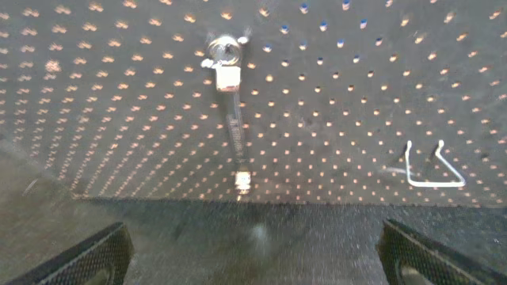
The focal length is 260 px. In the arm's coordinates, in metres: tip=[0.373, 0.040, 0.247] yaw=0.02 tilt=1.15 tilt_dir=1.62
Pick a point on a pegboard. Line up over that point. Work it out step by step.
Pegboard: at (372, 74)
Going straight down, the gripper lands: below the picture
Error right in the picture ≈ 0.086 m
Error up in the picture ≈ 0.137 m
Picture right, in the arm's axes = (cos(yaw), sin(yaw)) = (cos(0.02), sin(0.02)) = (1.000, 0.020)
Picture up, in the arm's axes = (-sin(yaw), cos(yaw)) = (-0.020, 1.000)
Move = error right · picture right + error up · picture up = 0.086 · (1.000, 0.020) + 0.137 · (-0.020, 1.000) = (0.083, 0.139) m
Goal = tip + move = (0.373, 0.040) + (0.083, 0.139) = (0.456, 0.179) m
Distance to move = √(0.083² + 0.139²) = 0.162 m
Lined up before the move (within 0.02 m)? 0.162 ≥ 0.02, so no
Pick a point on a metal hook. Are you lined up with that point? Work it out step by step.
Metal hook: at (416, 183)
Going straight down, the gripper lands: below the picture
Error right in the picture ≈ 0.154 m
Error up in the picture ≈ 0.111 m
Picture right, in the arm's axes = (cos(yaw), sin(yaw)) = (cos(0.02), sin(0.02)) = (1.000, 0.020)
Picture up, in the arm's axes = (-sin(yaw), cos(yaw)) = (-0.020, 1.000)
Move = error right · picture right + error up · picture up = 0.154 · (1.000, 0.020) + 0.111 · (-0.020, 1.000) = (0.152, 0.114) m
Goal = tip + move = (0.373, 0.040) + (0.152, 0.114) = (0.525, 0.154) m
Distance to move = √(0.152² + 0.114²) = 0.190 m
Lined up (within 0.02 m)? 0.190 ≥ 0.02, so no
